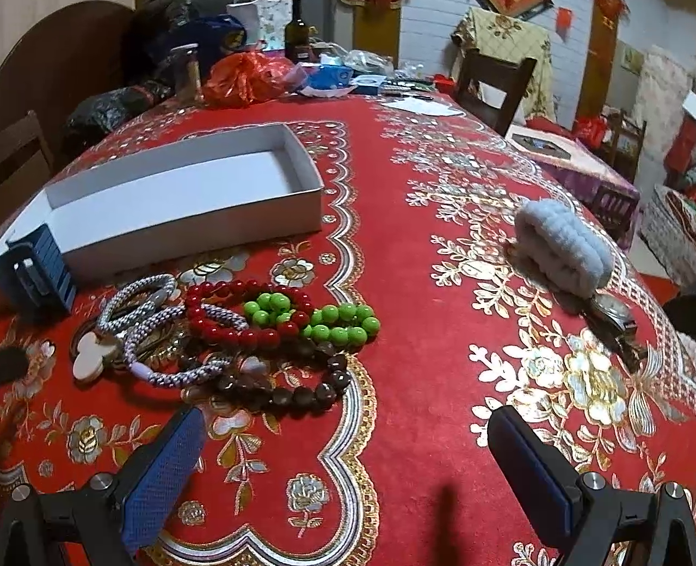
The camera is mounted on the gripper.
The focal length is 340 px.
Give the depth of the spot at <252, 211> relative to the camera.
That's 21.7cm.
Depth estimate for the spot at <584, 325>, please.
Maybe 18.2cm.
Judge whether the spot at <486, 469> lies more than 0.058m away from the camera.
Yes
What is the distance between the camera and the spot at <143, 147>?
It's roughly 47.0cm from the lens.
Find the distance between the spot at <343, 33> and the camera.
Depth: 214.3cm.
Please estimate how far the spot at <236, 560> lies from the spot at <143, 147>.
About 60.1cm.
